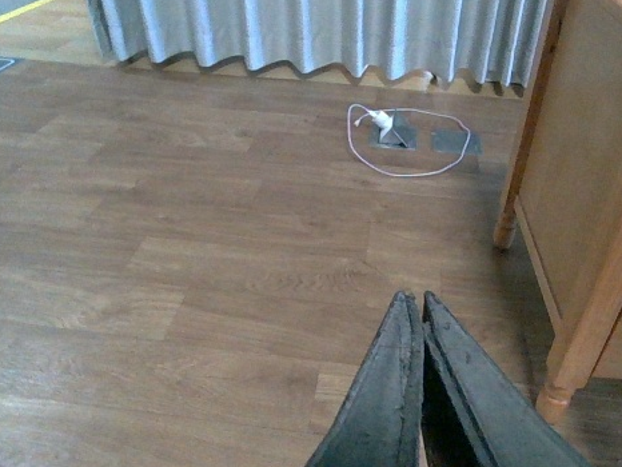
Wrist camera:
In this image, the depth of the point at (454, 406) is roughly 7 centimetres.
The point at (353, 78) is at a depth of 163 centimetres.
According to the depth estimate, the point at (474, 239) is 102 centimetres from the camera.
